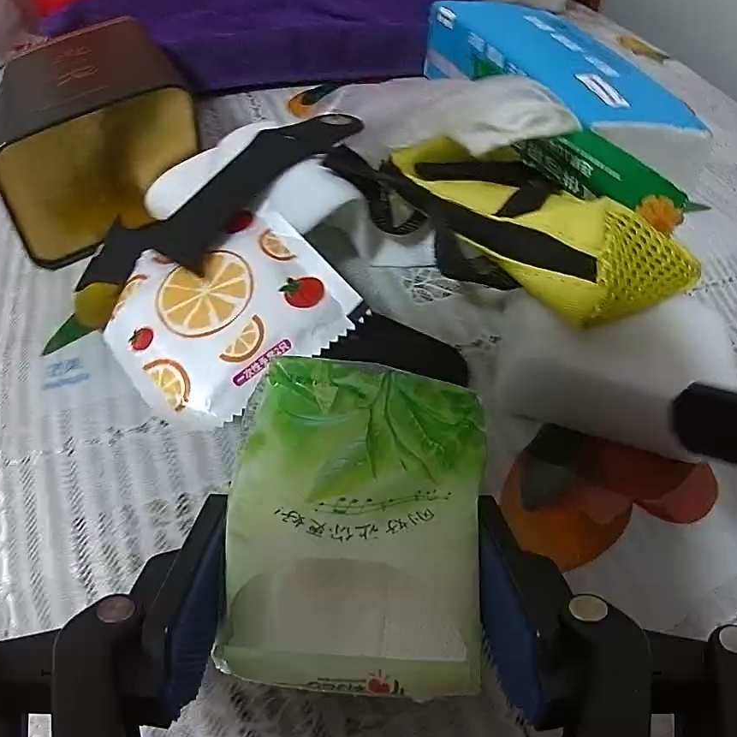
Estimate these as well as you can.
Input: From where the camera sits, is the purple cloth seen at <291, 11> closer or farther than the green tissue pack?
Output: Farther
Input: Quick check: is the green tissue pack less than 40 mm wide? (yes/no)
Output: No
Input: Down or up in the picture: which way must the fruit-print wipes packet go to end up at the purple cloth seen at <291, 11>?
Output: Up
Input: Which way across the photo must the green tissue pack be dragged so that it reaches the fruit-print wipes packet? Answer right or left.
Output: Left
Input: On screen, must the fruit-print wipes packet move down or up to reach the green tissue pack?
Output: Down
